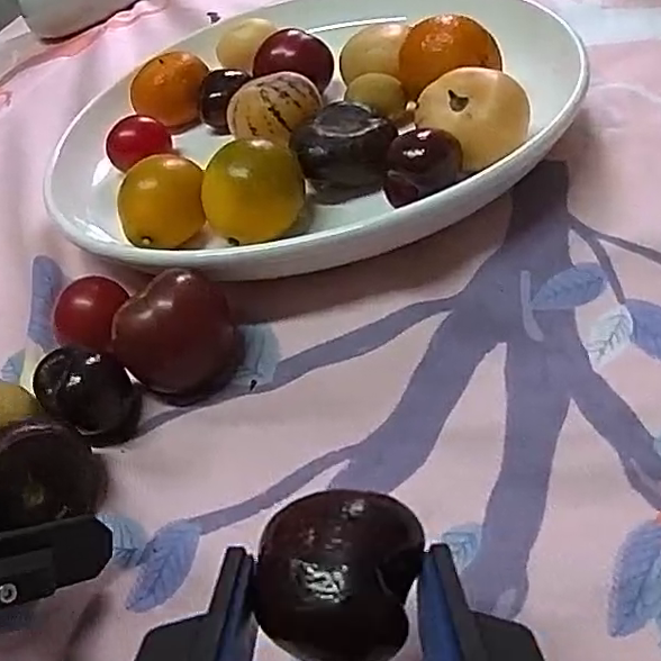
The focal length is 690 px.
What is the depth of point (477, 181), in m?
0.213
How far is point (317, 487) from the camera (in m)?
0.194
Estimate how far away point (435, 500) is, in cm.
18.2
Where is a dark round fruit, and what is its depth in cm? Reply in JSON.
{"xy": [340, 559], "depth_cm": 11.3}
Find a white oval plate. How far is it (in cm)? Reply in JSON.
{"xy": [546, 56], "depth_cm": 28.3}
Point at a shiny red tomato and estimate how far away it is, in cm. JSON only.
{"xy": [139, 137], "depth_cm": 30.4}
